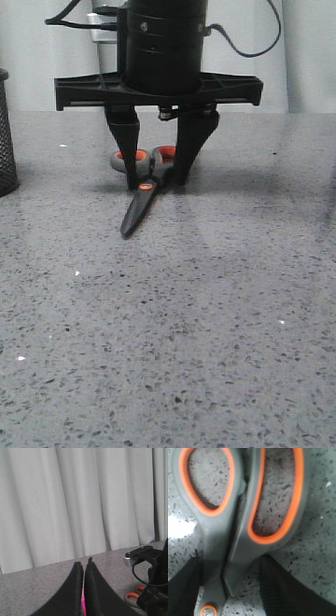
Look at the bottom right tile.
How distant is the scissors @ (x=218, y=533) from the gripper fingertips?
0.025 m.
